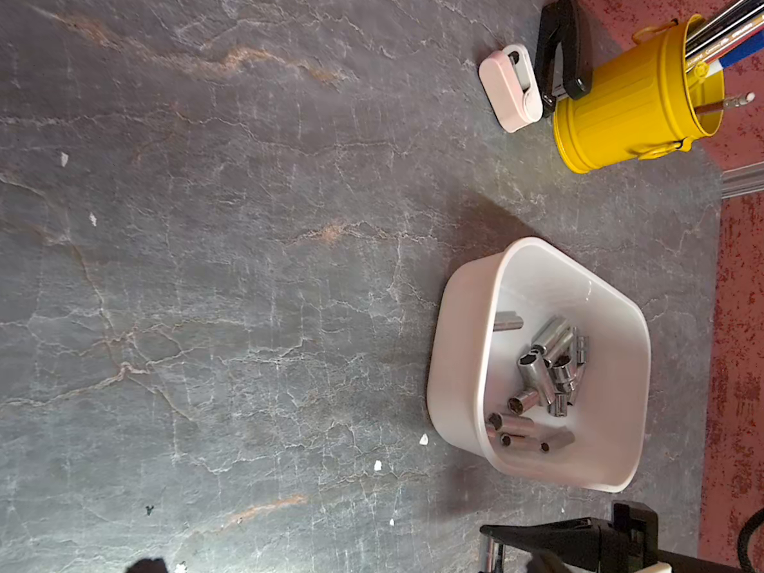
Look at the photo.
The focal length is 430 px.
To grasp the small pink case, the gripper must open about 0.044 meters.
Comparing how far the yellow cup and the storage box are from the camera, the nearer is the storage box.
